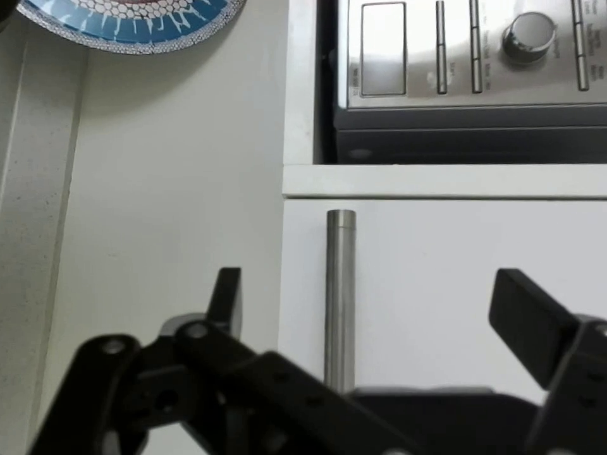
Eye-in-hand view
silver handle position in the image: (340, 297)
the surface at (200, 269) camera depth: 65.4 cm.
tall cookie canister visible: No.
